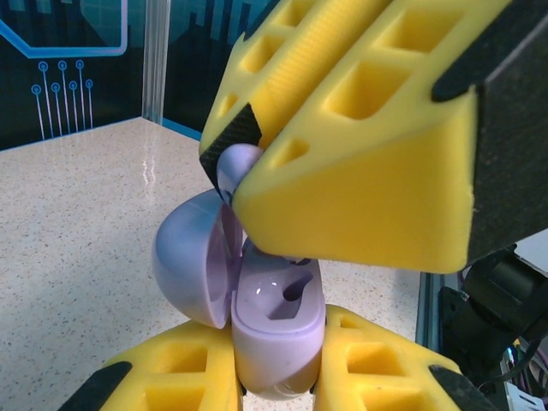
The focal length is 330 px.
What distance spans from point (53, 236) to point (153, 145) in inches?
13.13

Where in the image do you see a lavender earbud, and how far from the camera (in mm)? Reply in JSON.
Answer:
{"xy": [238, 162], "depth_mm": 63}

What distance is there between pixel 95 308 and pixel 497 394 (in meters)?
0.450

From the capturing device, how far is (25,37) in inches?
21.66

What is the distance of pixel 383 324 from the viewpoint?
0.428 metres

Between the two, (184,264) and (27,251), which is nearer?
(184,264)

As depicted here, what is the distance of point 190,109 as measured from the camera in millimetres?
836

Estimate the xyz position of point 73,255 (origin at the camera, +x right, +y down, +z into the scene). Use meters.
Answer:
(-0.246, 0.062, 0.405)

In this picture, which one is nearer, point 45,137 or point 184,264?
point 184,264

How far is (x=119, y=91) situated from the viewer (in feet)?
2.511

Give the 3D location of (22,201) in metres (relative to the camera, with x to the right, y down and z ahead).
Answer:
(-0.354, -0.005, 0.465)

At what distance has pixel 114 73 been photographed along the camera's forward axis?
0.734 metres

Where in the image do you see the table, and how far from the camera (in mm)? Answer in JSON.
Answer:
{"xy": [78, 215], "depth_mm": 468}

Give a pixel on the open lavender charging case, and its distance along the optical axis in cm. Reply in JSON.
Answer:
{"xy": [274, 321], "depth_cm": 6.4}

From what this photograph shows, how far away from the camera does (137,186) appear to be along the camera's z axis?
1.854ft

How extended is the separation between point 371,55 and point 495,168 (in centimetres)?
2.5

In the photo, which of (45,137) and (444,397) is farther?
(45,137)

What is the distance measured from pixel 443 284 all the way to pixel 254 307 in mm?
548

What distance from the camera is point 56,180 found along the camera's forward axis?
0.525 m

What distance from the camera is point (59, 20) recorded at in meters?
0.587
